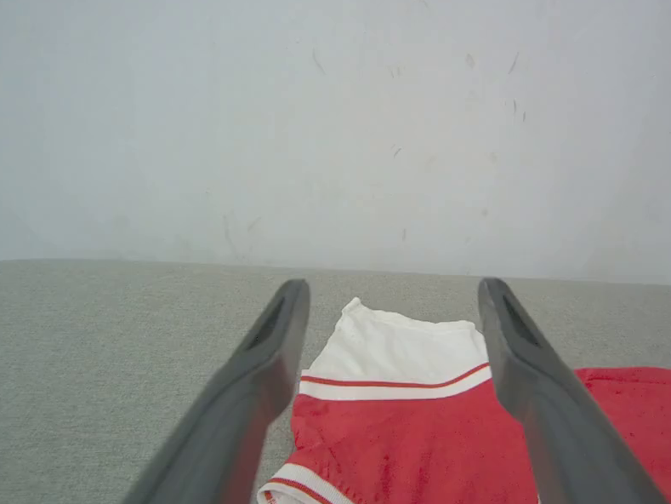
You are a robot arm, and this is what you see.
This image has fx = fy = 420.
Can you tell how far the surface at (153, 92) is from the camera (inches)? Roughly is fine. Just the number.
23
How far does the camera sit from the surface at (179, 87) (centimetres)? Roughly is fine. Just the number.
58
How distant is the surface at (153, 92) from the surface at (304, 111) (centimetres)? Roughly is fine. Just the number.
19
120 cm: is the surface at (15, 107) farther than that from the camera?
Nope
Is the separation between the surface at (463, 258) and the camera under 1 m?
Yep
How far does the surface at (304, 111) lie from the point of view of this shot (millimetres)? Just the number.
584
